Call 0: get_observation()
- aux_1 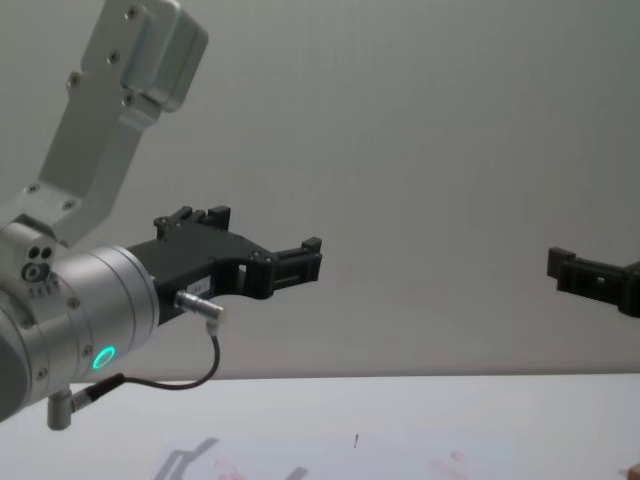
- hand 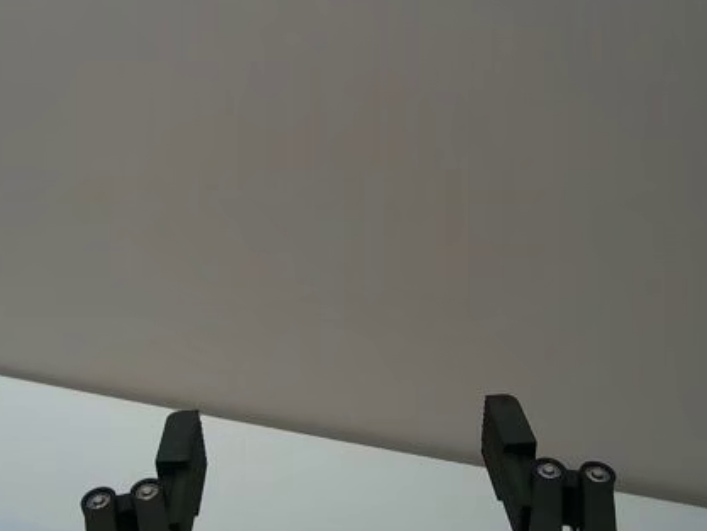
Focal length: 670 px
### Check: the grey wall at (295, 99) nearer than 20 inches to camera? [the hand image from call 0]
Yes.

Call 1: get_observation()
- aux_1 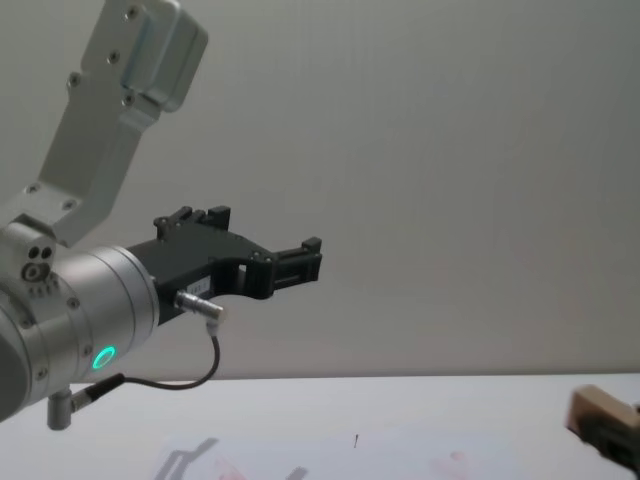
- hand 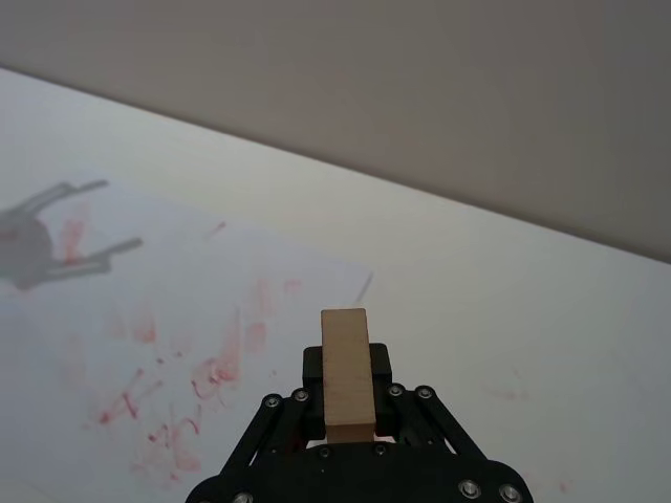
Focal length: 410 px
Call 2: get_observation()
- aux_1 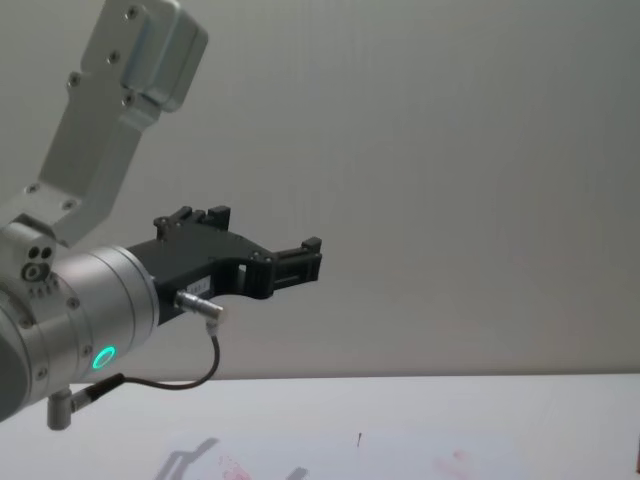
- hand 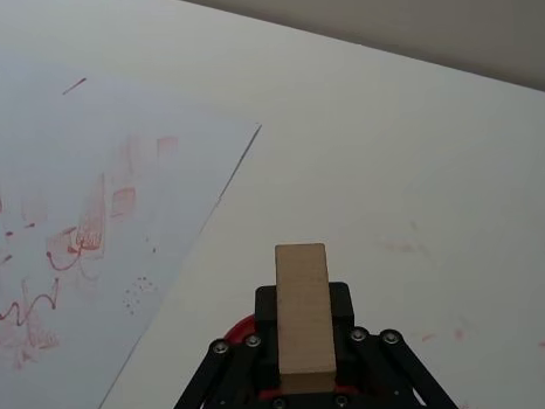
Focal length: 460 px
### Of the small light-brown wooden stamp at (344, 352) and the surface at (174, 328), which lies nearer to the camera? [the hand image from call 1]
The small light-brown wooden stamp at (344, 352).

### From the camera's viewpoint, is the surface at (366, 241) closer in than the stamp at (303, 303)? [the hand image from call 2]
No.

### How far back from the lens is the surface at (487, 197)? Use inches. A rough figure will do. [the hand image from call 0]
15 inches.

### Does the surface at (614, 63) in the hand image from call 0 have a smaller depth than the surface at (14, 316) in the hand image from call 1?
No.

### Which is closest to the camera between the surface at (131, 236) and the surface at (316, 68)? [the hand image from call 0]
The surface at (316, 68).

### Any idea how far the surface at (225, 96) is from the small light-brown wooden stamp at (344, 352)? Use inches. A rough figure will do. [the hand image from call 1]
14 inches.

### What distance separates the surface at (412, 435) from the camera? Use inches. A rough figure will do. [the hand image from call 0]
18 inches.

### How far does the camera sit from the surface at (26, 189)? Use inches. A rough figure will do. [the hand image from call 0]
17 inches.

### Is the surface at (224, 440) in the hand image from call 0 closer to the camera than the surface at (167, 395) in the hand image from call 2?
No.

